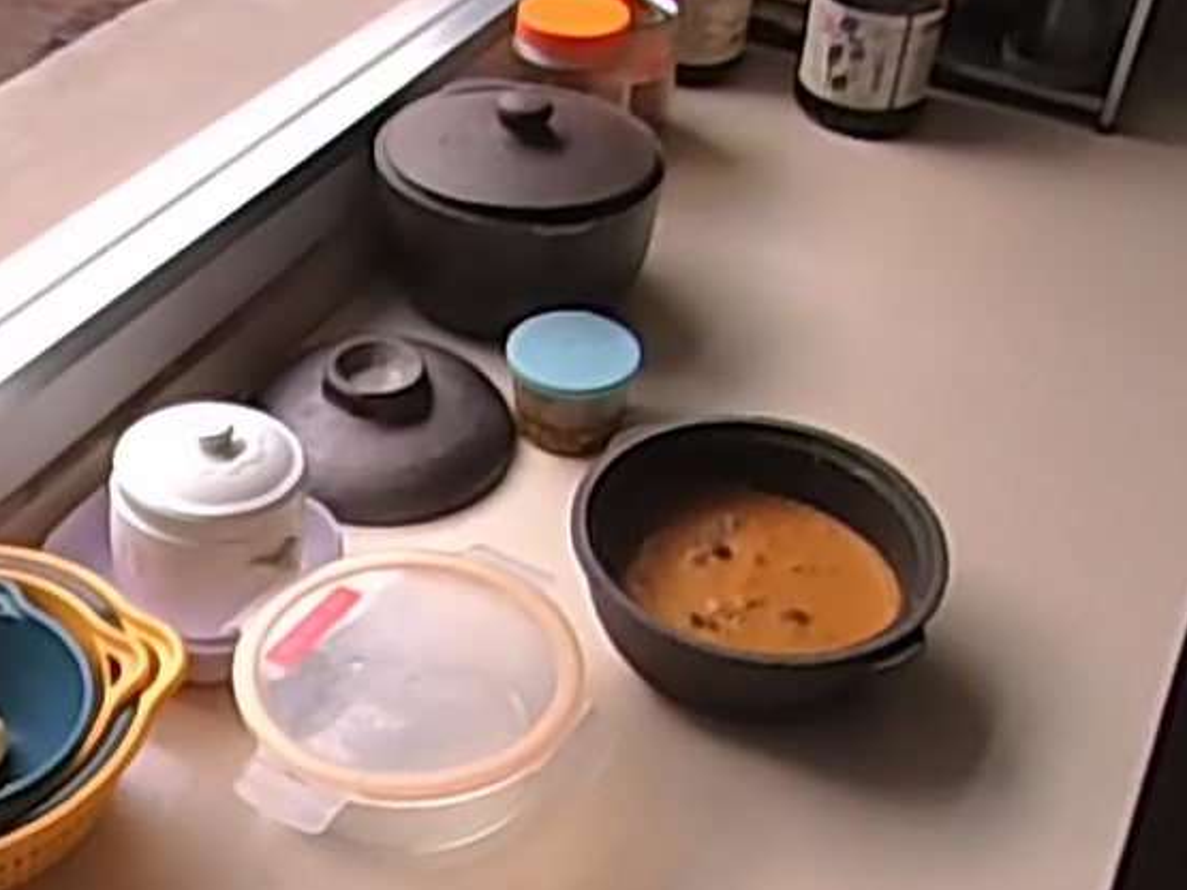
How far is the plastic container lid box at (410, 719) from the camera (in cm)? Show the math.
Edges: (233, 701), (590, 701)
True size ~ 18.0 cm
Size in pixels = 590 - 233 = 357 px
Focal length ~ 1570 px
Distance = focal length * true size / size in pixels = 1570 * 18.0 / 357 = 79.2 cm
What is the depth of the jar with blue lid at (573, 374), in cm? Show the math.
Edges: (575, 308), (575, 458)
True size ~ 9.7 cm
Size in pixels = 458 - 308 = 150 px
Distance = focal length * true size / size in pixels = 1570 * 9.7 / 150 = 101.5 cm
